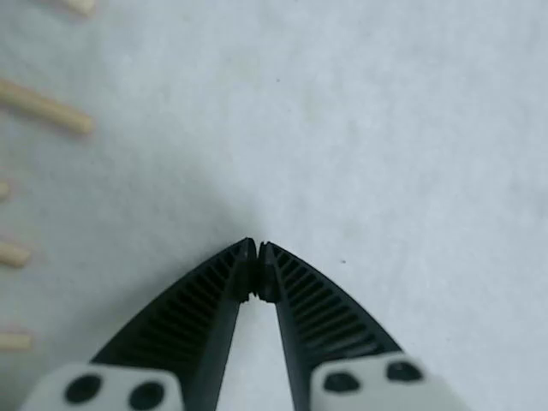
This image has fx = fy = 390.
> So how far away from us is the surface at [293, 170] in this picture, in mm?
150 mm.
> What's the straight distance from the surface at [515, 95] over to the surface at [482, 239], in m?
0.066 m.
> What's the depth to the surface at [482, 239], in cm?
17.1 cm.
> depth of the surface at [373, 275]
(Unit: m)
0.160 m.
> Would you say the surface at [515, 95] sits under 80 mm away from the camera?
No.
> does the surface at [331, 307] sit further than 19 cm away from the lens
No.
